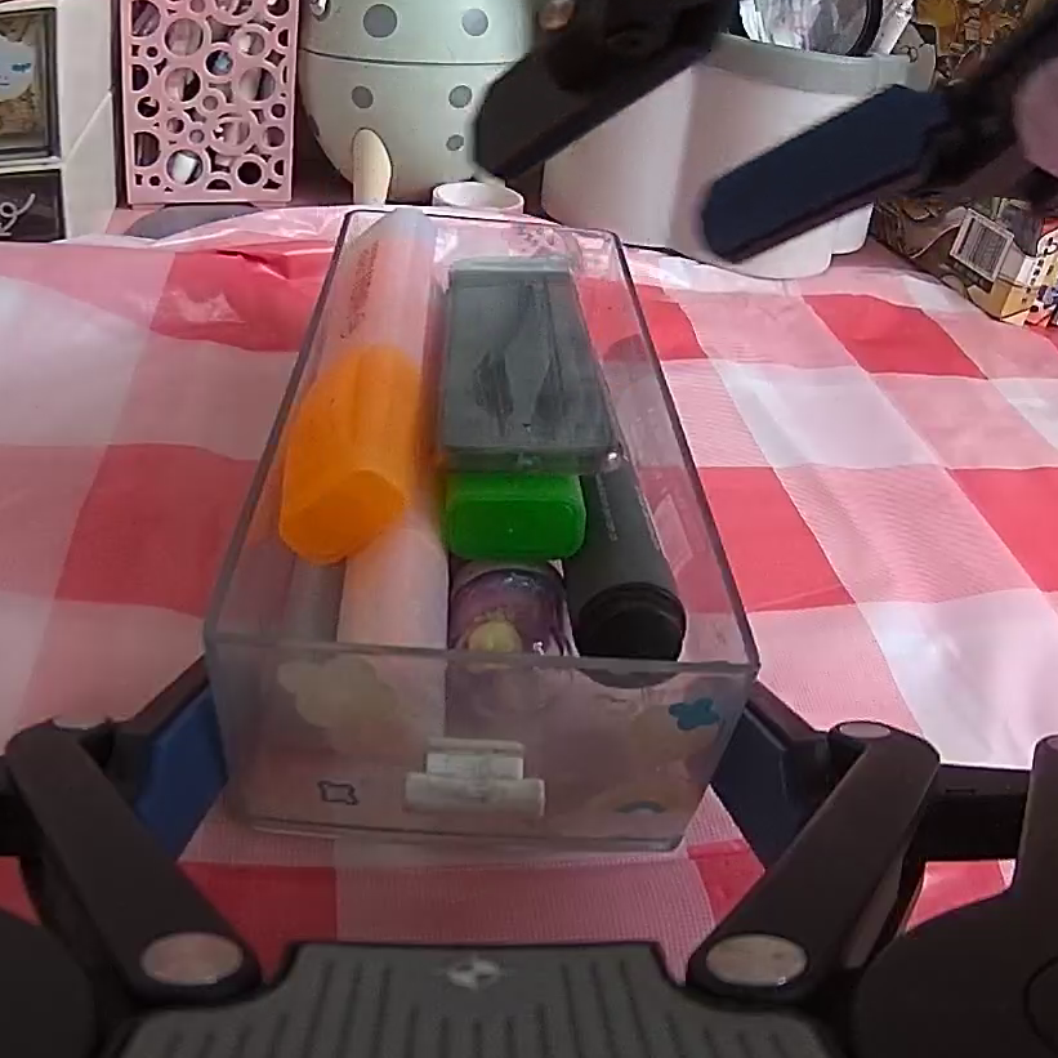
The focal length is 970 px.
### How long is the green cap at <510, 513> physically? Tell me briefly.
2.3 cm end to end.

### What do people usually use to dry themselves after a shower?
A towel

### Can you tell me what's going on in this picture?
A gripper is holding a clear plastic box of pens and other small items on a red and white checked tablecloth, with some containers behind it.

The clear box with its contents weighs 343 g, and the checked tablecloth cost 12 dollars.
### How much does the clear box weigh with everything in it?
343 g

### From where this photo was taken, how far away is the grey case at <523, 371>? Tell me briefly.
18.2 cm.

